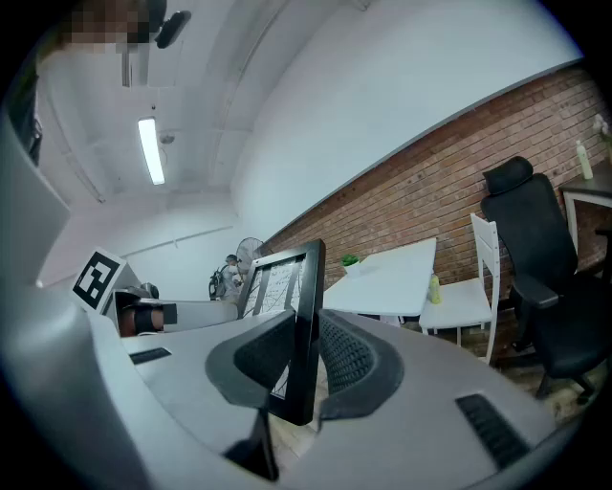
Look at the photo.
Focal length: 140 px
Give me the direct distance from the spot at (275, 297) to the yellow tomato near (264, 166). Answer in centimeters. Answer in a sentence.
The camera can't see the yellow tomato from here.
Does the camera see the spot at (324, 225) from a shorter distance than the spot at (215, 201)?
yes
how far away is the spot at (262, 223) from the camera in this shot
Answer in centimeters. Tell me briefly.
Around 243.6 cm.
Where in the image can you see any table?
(393, 278)
